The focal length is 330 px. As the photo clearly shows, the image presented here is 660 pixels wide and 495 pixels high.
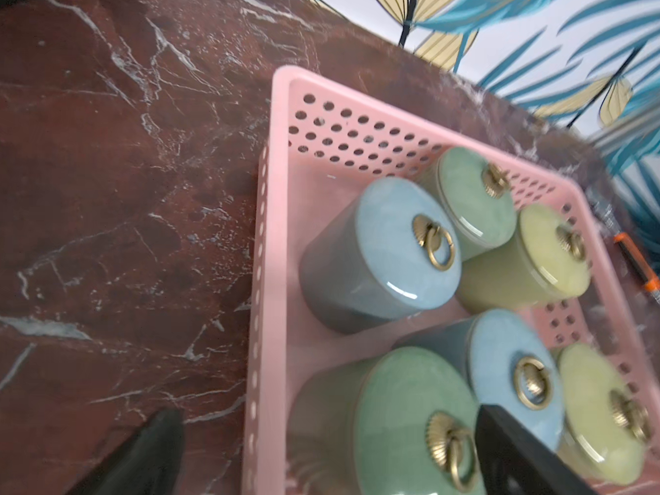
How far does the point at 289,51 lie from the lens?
33.6 cm

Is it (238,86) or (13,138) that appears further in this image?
(238,86)

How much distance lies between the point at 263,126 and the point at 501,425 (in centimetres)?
26.6

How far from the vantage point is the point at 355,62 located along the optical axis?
384 millimetres

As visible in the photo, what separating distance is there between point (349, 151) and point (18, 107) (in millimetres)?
223

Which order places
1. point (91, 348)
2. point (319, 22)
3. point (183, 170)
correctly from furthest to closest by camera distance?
point (319, 22)
point (183, 170)
point (91, 348)

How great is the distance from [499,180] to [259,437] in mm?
222

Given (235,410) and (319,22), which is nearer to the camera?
(235,410)

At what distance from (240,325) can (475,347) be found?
0.478ft

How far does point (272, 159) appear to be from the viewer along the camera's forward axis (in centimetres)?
17.7

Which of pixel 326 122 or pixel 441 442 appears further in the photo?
pixel 326 122

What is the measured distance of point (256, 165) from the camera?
0.886 feet

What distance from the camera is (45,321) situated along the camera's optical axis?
0.576 ft

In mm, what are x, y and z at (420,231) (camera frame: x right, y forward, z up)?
(52, 190, 9)

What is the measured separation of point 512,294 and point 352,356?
5.82 inches

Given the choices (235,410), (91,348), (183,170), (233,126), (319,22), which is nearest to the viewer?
(91,348)

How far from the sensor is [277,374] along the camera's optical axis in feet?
0.463

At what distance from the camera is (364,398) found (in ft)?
0.500

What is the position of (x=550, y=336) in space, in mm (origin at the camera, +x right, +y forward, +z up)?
(230, 351, -87)

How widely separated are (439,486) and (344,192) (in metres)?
0.212

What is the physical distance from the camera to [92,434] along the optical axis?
17.0 centimetres

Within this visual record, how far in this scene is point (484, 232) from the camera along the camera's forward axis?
23.9 centimetres

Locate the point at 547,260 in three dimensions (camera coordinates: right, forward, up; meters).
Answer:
(0.168, 0.257, -0.009)
